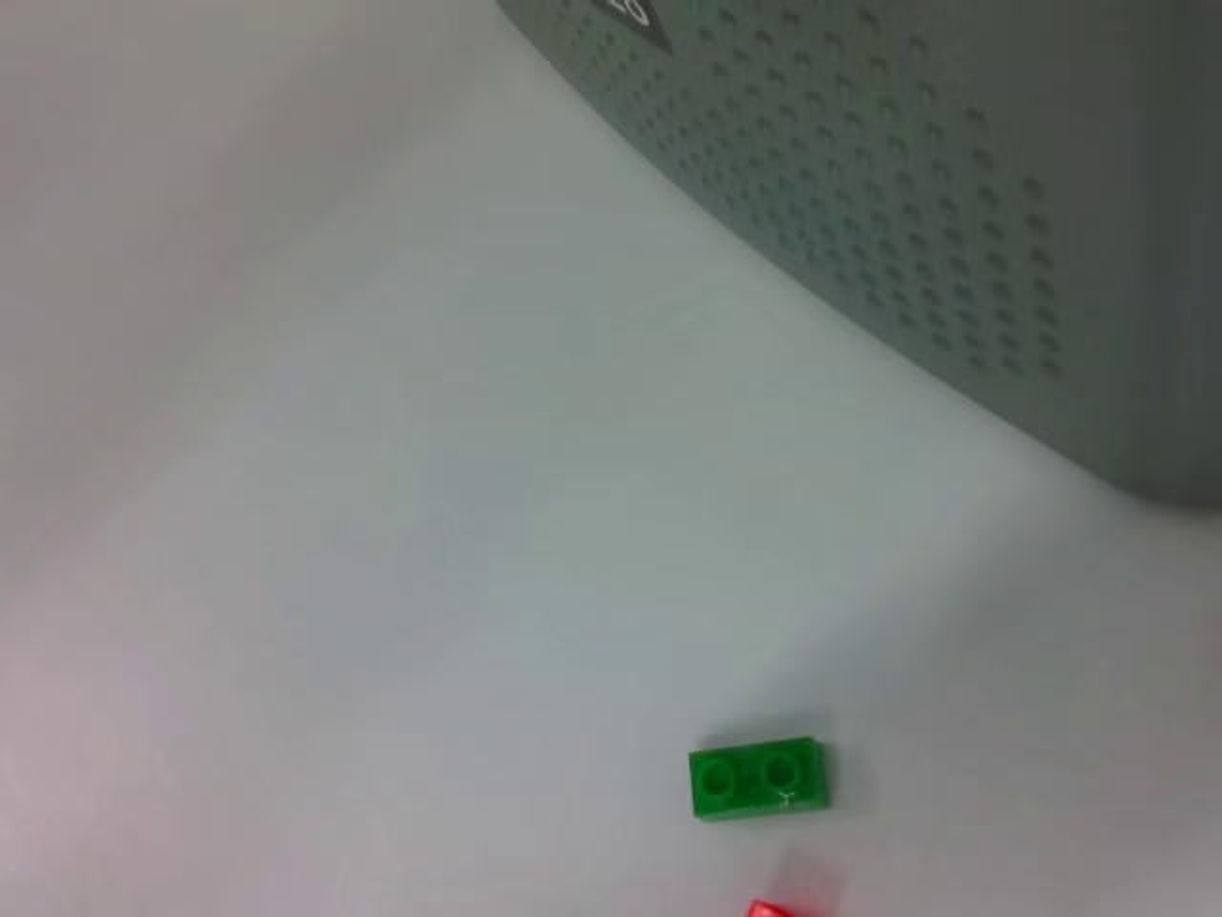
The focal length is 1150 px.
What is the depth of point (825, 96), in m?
0.214
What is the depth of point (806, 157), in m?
0.242
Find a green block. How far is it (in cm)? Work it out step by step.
Position in the image: (774, 778)
Edges: (691, 787), (824, 772)
Size in the image = sqrt((824 - 691)^2 + (787 - 772)^2) = 134 px
True size ≈ 3.2 cm
Distance = focal length * true size / size in the image = 1150 * 3.2 / 134 = 27.5 cm
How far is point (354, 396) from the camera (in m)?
0.382
